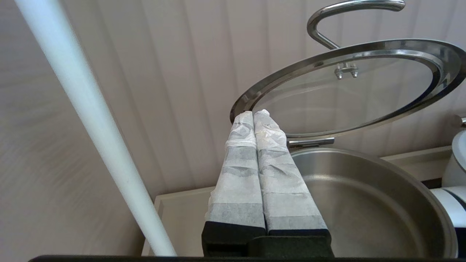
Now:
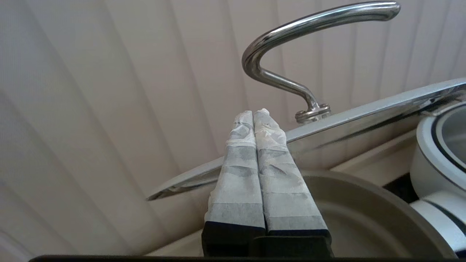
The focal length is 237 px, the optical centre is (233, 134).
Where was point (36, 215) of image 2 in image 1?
[146, 132]
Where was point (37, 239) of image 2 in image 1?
[141, 150]
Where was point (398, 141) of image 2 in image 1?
[437, 153]
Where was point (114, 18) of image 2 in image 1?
[231, 10]
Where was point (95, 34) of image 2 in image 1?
[218, 18]
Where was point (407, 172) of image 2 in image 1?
[441, 177]
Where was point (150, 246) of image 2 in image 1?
[205, 185]
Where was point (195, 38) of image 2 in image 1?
[277, 30]
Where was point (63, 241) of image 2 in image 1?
[154, 157]
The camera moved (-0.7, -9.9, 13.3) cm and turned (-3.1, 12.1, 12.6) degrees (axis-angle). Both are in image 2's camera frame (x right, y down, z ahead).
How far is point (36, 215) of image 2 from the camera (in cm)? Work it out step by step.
Match in image 1: (146, 132)
Lens distortion: small
Without the rotation = (146, 132) rotated by (3.1, -12.1, -12.6) degrees = (84, 145)
Parallax in y = 145 - 215 = -70 px
Pixels from centre = 145 - 134 = 11 px
Depth = (focal length * move down - pixels from centre * move ahead) / parallax = (237 * (-9.9) - 11 * 13.3) / (-70) = (-2346.3 - 146.3) / (-70) = -2492.6 / (-70) = 35.6 cm
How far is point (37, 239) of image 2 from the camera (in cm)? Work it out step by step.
Match in image 1: (141, 150)
Lens distortion: small
Without the rotation = (141, 150) rotated by (3.1, -12.1, -12.6) degrees = (83, 166)
Parallax in y = 166 - 239 = -73 px
Pixels from centre = 166 - 134 = 32 px
Depth = (focal length * move down - pixels from centre * move ahead) / parallax = (237 * (-9.9) - 32 * 13.3) / (-73) = (-2346.3 - 425.6) / (-73) = -2771.9 / (-73) = 38.0 cm
